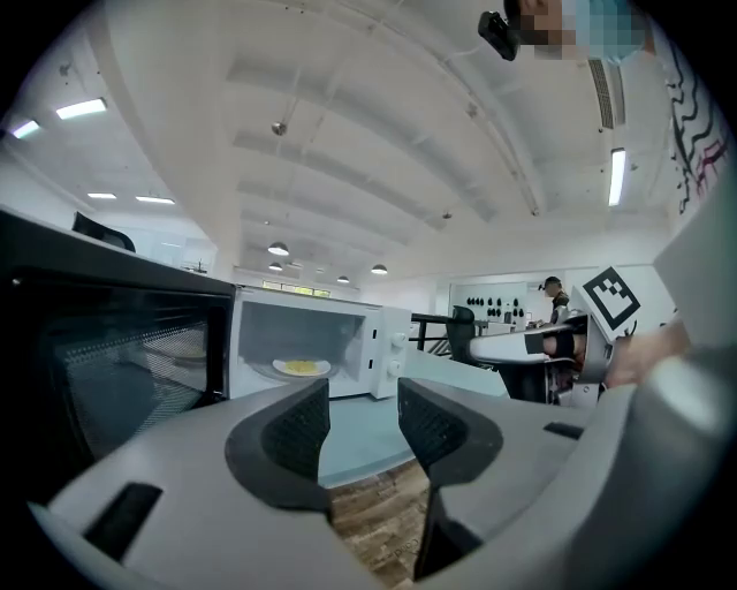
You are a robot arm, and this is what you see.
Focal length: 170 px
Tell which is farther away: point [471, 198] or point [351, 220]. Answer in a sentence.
Checking point [471, 198] against point [351, 220], the farther from the camera turns out to be point [351, 220].

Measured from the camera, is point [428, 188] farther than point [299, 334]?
yes

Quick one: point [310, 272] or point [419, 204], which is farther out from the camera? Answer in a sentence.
Comparing how far point [419, 204] and point [310, 272] are from the camera, the farther is point [310, 272].

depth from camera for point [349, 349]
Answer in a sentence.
The estimated depth of point [349, 349] from the camera is 1.6ft.

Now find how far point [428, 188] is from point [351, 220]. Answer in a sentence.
distance from point [351, 220] to point [428, 188] is roughly 7.1ft

